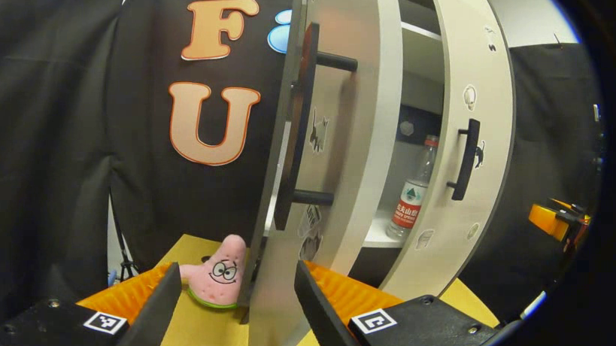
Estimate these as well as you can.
Input: Would you say the surface at [275, 81] lies more than 30 cm from where the camera is?
Output: Yep.
Input: Could you figure out which of the surface at [201, 46] and the surface at [44, 121] is farther away?
Output: surface at [201, 46]
Input: How far back from the lens is the surface at [109, 180] (cm)? Just the number.
Output: 65.8
Input: So which is further, the surface at [337, 289] or the surface at [213, 303]?
Output: surface at [213, 303]
Input: What's the range from the camera to the surface at [190, 310] (cm)? Just the number.
Output: 45.4
Input: Find the real distance, not the image one, between the surface at [109, 180] and the surface at [190, 310]. Report lengths in cm. Just the number.
Output: 61.1
